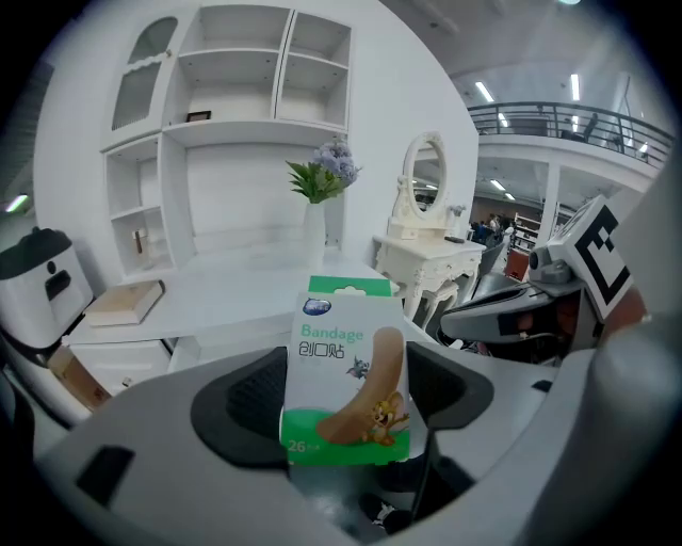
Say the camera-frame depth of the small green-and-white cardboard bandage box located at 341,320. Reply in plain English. The camera is separated from the small green-and-white cardboard bandage box located at 341,320 by 92 millimeters.
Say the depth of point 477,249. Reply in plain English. The camera is separated from point 477,249 by 1077 millimeters.
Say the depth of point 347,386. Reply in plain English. The camera is separated from point 347,386 by 73 millimeters.
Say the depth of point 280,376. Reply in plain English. The camera is separated from point 280,376 by 71 millimeters.
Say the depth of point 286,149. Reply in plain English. The camera is separated from point 286,149 by 644 millimeters.
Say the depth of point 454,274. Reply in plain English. The camera is separated from point 454,274 by 998 millimeters.
